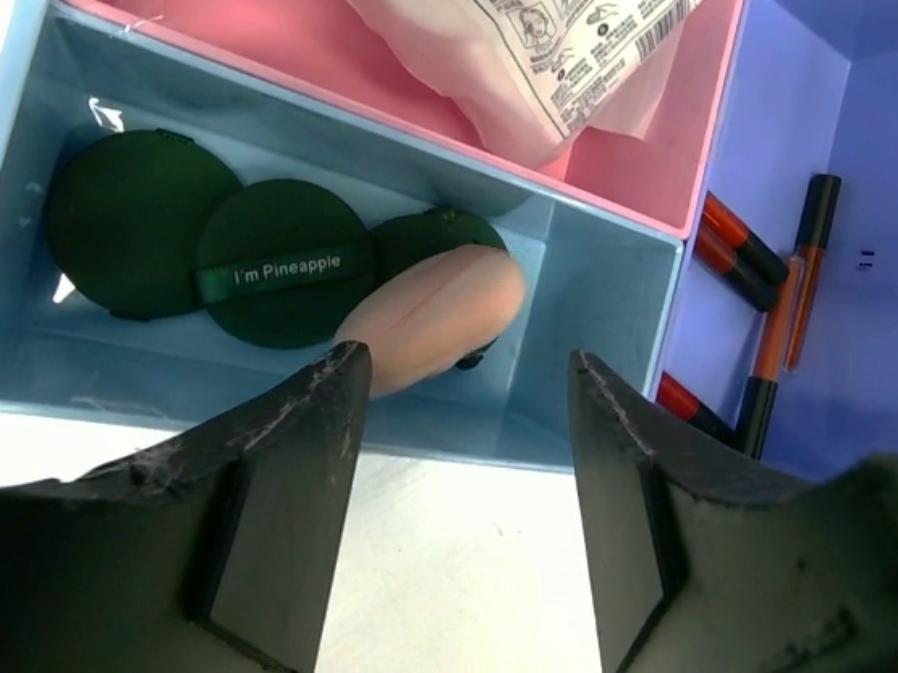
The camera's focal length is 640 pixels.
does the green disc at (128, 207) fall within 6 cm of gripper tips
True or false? false
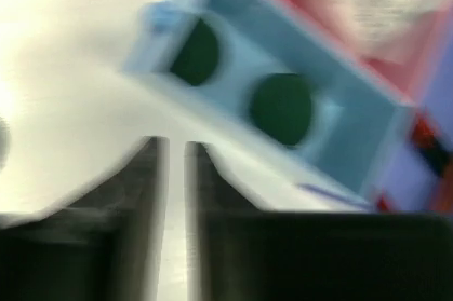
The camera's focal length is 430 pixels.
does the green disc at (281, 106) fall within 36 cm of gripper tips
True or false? true
